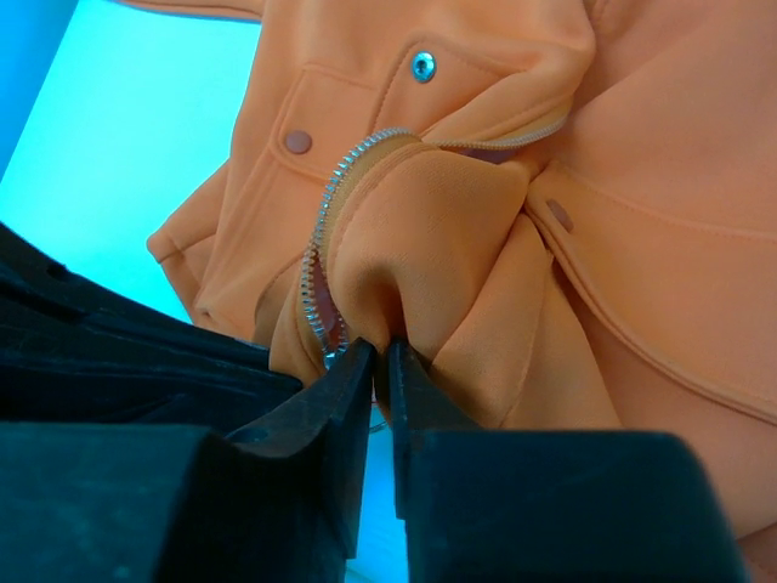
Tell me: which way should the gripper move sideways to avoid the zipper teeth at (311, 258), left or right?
right
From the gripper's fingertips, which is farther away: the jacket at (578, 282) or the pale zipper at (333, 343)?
jacket
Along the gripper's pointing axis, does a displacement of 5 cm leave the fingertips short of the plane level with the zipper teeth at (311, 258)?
no
